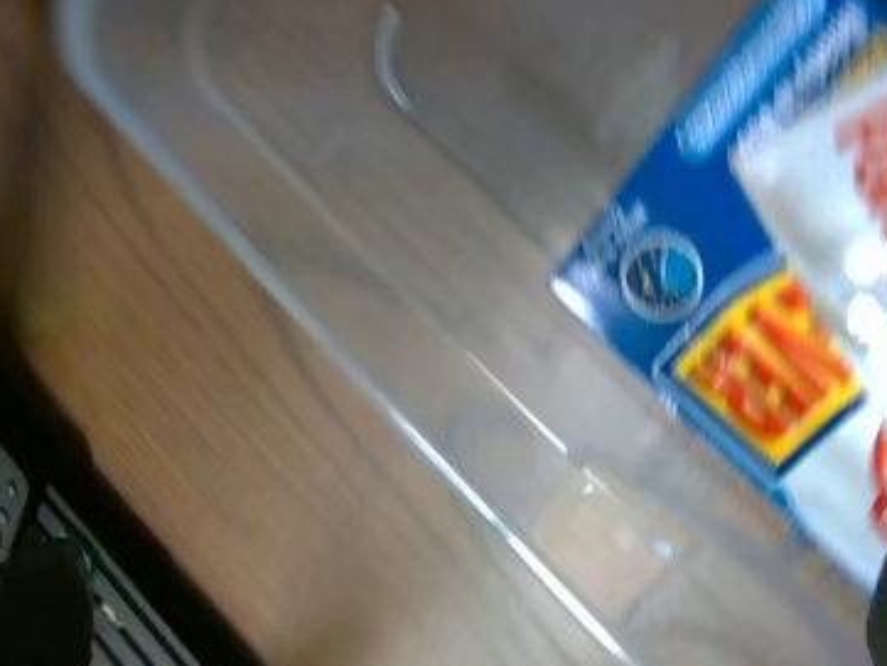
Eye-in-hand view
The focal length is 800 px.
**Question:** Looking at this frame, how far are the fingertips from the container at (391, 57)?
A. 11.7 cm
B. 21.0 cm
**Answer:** B. 21.0 cm

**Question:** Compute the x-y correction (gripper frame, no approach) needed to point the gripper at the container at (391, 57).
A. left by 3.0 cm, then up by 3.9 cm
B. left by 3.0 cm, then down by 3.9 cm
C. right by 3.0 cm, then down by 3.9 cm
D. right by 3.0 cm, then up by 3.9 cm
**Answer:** A. left by 3.0 cm, then up by 3.9 cm

